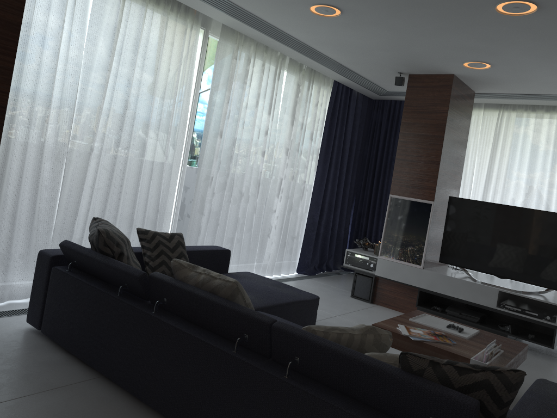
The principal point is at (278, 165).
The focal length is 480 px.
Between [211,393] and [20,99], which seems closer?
[211,393]

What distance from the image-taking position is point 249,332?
2060 mm

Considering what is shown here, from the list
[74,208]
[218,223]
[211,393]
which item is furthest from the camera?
[218,223]

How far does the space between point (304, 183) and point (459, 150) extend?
186cm

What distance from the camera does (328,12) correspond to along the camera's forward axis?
380cm

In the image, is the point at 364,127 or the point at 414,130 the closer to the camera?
the point at 414,130

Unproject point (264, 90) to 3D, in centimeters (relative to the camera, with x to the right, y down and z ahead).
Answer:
(-16, -82, 525)

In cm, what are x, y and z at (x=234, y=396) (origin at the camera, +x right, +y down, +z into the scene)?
(-18, 94, 197)

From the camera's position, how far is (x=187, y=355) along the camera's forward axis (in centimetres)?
215

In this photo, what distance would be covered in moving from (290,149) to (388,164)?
1.86 metres

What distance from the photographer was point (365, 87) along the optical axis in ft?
20.8

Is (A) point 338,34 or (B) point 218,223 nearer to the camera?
(A) point 338,34

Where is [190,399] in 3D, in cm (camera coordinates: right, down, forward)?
(-39, 102, 211)

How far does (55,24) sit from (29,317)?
2013 mm

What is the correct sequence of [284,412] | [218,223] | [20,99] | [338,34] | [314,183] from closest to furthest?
[284,412] → [20,99] → [338,34] → [218,223] → [314,183]

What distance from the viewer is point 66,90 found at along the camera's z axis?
3587mm

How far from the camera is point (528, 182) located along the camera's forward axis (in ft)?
19.0

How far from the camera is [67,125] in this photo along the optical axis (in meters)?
3.61

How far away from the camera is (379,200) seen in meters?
6.87

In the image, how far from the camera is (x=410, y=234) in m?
5.06

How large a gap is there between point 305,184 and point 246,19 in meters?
2.45

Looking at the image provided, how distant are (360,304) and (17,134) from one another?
3634 millimetres

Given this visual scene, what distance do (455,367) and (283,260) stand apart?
14.1 ft
